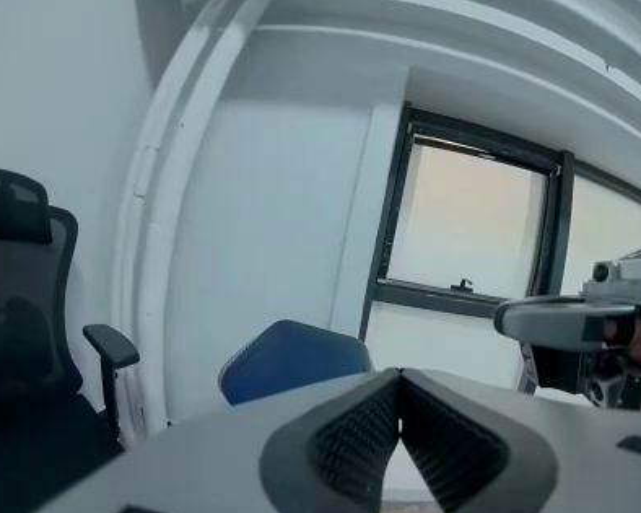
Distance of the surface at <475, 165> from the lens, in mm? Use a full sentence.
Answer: Looking through the camera, the surface at <475, 165> is about 1002 mm away.
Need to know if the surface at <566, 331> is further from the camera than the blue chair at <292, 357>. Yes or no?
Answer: No
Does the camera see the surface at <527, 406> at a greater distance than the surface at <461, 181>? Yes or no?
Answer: No
